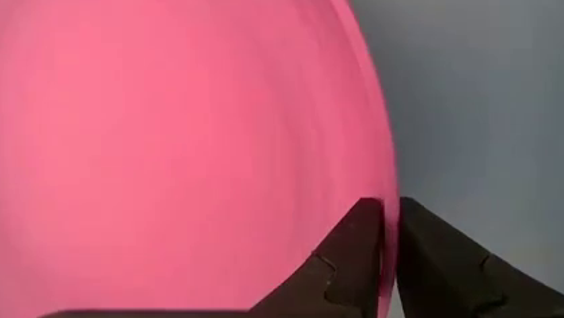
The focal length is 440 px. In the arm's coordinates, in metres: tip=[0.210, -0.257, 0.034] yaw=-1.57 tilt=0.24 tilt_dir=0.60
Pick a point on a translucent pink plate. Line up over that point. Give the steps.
Translucent pink plate: at (151, 140)
Spot straight below the gripper: (384, 200)
Error right in the picture ≈ -0.075 m
Error up in the picture ≈ 0.016 m
Picture right, in the arm's axes = (cos(yaw), sin(yaw)) = (cos(-1.57), sin(-1.57)) = (0.001, -1.000)
Picture up, in the arm's axes = (-sin(yaw), cos(yaw)) = (1.000, 0.001)
Move = error right * picture right + error up * picture up = -0.075 * (0.001, -1.000) + 0.016 * (1.000, 0.001) = (0.016, 0.075) m
Goal = tip + move = (0.210, -0.257) + (0.016, 0.075) = (0.226, -0.182) m
Distance to move = sqrt(0.016^2 + 0.075^2) = 0.077 m
Already lined up (within 0.02 m)? 0.077 >= 0.02, so no
